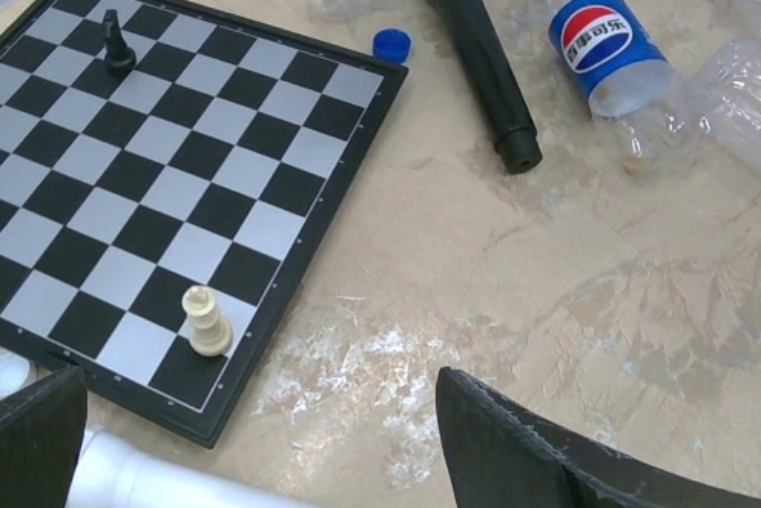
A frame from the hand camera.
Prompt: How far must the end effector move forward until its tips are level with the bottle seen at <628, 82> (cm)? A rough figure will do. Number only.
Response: 29

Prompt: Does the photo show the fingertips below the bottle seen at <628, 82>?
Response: yes

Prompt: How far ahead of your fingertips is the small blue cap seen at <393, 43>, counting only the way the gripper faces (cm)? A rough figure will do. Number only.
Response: 38

